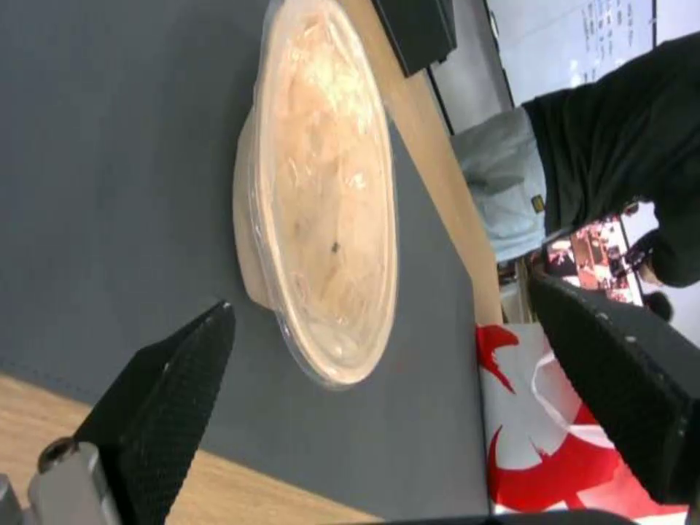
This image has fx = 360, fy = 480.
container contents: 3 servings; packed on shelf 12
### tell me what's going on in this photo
a gripper is held over a table with a covered container on a dark mat, while a person in a black top stands in the background near a red and white bag.

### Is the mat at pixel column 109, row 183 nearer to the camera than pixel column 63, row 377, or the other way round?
Pixel column 63, row 377.

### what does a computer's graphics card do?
it handles drawing images and video to the screen.

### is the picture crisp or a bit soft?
a bit soft and blurry

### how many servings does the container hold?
3 servings

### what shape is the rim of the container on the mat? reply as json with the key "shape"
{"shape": "oval"}

